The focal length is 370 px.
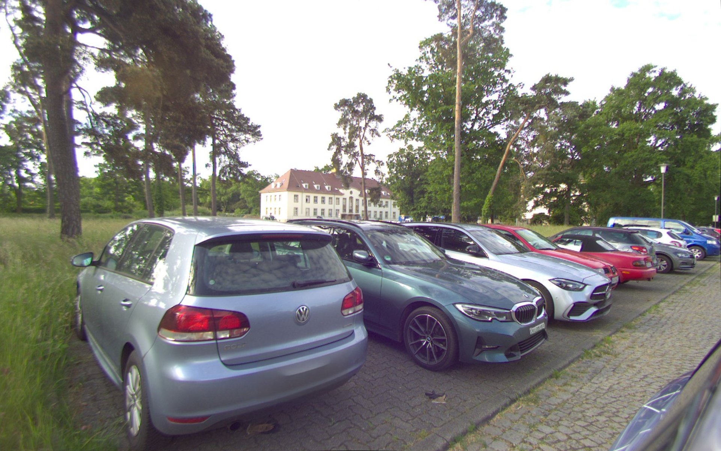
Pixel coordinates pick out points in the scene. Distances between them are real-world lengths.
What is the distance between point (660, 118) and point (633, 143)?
8.04m

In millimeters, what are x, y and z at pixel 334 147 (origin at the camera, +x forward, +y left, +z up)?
(59733, 3369, 11420)

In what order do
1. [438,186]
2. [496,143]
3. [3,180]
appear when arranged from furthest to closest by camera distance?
1. [3,180]
2. [496,143]
3. [438,186]

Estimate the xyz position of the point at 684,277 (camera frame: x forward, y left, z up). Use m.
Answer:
(11.18, -9.85, -1.62)

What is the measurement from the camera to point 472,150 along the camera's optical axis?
5117 cm

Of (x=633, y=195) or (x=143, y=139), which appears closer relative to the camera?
(x=143, y=139)

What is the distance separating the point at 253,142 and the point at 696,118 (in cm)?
6306

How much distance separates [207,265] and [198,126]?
13.7 feet

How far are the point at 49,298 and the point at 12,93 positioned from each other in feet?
9.05

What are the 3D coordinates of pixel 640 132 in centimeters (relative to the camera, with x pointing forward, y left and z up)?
(5906, -4517, 1357)

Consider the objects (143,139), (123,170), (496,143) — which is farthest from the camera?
(496,143)

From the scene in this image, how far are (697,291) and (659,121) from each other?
69236mm

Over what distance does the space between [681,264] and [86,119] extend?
17.7 m

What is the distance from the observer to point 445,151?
5350cm

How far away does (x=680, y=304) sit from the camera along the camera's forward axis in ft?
24.4

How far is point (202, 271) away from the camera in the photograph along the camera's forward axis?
455cm

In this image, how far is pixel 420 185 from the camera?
7697 centimetres

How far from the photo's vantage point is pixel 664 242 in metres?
12.6

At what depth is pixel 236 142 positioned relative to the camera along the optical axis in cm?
4938

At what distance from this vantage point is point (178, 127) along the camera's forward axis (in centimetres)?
749

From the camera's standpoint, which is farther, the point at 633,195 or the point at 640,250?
the point at 633,195

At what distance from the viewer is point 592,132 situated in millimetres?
52397
